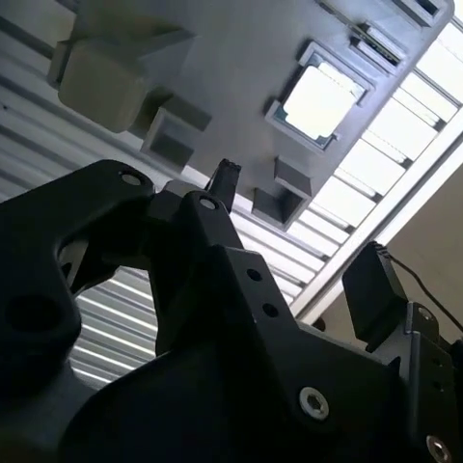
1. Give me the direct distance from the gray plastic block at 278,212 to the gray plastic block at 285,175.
about 1.4 inches
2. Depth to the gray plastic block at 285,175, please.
about 11.6 inches
